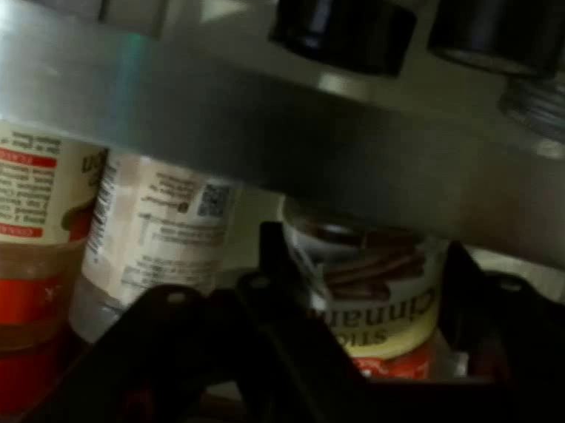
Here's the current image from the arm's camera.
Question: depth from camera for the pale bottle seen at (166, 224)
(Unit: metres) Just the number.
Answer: 0.152

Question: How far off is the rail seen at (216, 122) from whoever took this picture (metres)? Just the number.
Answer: 0.113

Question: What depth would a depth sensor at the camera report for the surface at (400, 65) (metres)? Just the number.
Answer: 0.165

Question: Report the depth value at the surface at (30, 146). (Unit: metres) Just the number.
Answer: 0.143

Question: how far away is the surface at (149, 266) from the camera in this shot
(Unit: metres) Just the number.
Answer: 0.154

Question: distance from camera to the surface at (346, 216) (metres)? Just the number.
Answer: 0.138

